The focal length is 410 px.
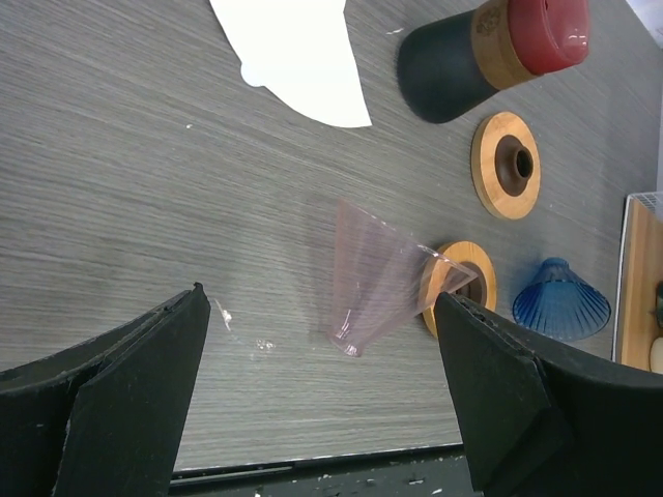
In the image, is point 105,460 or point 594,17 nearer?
point 105,460

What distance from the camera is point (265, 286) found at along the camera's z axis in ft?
0.951

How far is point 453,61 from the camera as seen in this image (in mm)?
325

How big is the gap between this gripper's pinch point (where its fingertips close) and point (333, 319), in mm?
177

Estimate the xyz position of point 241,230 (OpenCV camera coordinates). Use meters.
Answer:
(-0.062, -0.014, 0.280)

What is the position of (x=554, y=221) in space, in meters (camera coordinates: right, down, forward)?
(0.290, -0.039, 0.528)

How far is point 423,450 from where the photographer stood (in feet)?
1.256

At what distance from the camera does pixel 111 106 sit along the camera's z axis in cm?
23.4

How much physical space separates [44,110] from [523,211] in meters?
0.449

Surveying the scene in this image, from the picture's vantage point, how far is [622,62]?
2.186 feet

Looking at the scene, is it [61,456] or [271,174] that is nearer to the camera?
[61,456]

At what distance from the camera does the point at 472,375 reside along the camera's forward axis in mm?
111

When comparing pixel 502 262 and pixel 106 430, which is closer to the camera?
pixel 106 430

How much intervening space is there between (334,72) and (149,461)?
0.995ft

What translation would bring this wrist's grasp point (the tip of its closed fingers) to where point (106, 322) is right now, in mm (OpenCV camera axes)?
(-127, 23, 82)

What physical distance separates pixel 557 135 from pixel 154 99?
0.504 meters

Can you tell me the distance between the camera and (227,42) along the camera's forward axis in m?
0.275

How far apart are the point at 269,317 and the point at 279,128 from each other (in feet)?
0.450

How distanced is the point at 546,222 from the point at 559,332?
142 mm

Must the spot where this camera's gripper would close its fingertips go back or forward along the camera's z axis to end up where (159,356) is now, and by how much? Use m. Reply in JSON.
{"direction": "back", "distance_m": 0.046}

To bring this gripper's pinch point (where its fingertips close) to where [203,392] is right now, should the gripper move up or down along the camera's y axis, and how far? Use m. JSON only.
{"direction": "down", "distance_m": 0.074}

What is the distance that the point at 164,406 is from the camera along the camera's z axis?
0.348ft

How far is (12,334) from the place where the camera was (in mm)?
207

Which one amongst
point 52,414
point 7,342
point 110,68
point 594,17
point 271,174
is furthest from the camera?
point 594,17

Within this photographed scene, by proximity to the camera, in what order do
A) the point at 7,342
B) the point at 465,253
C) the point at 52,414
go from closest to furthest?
1. the point at 52,414
2. the point at 7,342
3. the point at 465,253

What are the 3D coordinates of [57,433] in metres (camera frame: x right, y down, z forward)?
(-0.044, 0.029, 0.064)

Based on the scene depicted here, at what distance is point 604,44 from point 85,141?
29.09 inches
